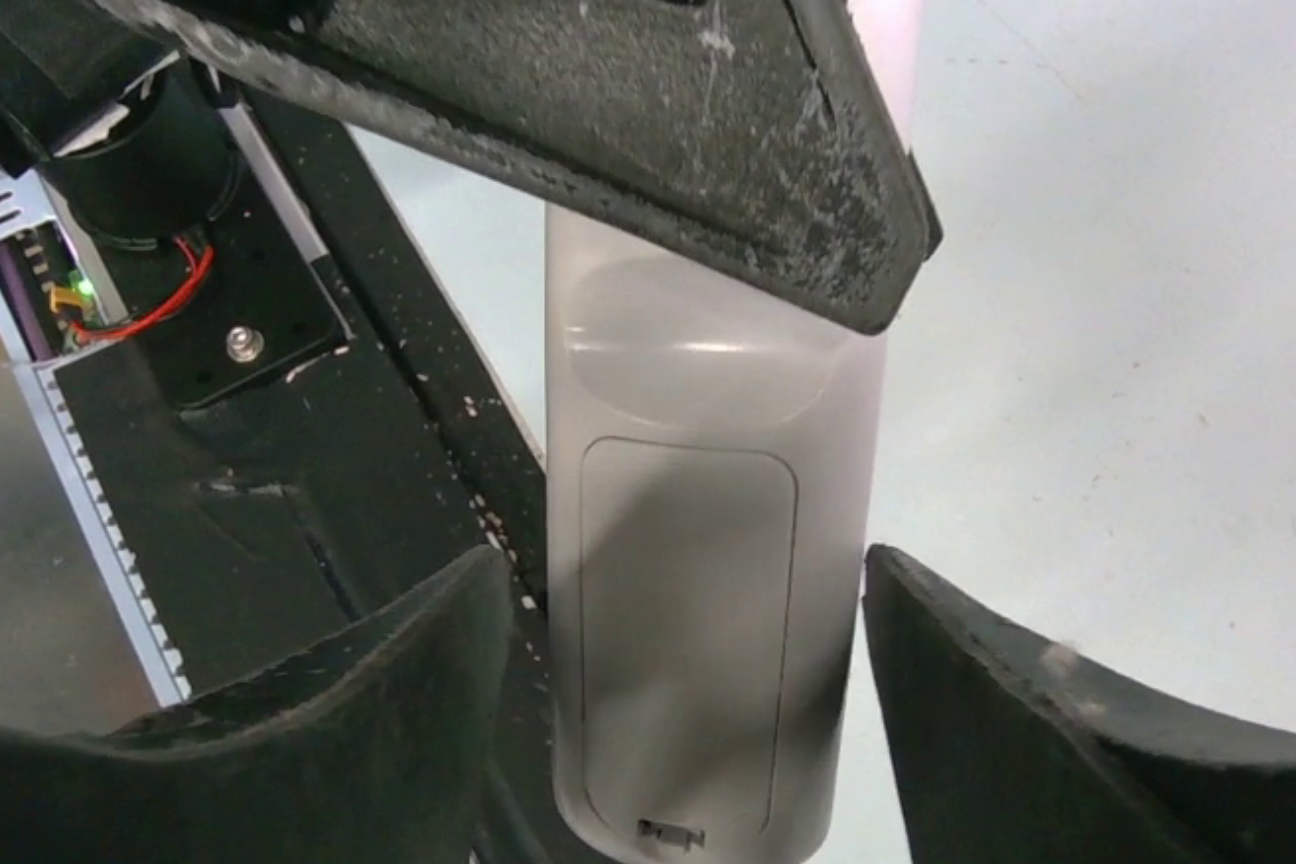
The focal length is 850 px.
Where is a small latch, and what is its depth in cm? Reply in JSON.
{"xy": [671, 837], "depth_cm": 11.9}
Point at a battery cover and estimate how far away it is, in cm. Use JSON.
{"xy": [683, 675], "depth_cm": 11.1}
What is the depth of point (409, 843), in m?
0.095
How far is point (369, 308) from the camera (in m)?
0.356
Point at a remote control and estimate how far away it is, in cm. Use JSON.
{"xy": [713, 389], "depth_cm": 9.9}
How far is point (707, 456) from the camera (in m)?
0.102
